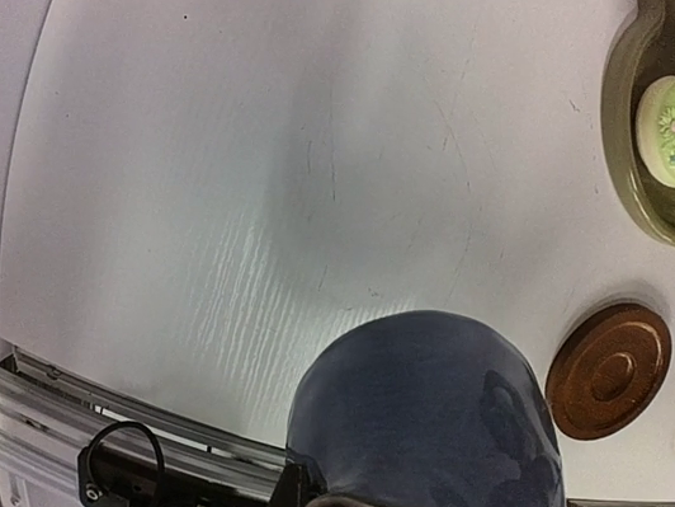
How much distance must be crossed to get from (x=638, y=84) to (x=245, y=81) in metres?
0.231

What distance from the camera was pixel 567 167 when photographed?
0.229 m

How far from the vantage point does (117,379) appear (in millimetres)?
259

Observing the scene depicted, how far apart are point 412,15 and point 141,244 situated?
19.9 centimetres

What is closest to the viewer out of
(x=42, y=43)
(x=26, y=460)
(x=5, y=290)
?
(x=42, y=43)

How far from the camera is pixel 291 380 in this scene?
260 millimetres

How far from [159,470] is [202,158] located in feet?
0.716

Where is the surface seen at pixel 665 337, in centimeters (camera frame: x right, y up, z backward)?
(24.0, -6.0, -25.0)

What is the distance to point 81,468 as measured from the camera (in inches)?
10.15

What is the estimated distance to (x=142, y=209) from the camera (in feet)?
0.755

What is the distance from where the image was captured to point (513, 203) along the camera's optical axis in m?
0.234

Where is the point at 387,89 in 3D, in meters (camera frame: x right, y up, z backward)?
(0.027, 0.086, -0.217)

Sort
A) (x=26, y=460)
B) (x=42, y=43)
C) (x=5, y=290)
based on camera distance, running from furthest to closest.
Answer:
(x=26, y=460) > (x=5, y=290) > (x=42, y=43)

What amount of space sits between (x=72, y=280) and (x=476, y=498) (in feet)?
0.853

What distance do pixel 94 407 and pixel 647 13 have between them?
46.5cm

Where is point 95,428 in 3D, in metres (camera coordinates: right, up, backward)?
(-0.176, -0.127, -0.264)

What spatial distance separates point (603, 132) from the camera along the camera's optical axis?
0.221 metres

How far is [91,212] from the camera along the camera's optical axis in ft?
0.753

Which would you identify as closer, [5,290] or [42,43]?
[42,43]

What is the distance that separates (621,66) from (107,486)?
17.68 inches

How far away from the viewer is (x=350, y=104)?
21.9 cm

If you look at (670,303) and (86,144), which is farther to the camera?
(670,303)

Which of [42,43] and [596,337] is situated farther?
[596,337]
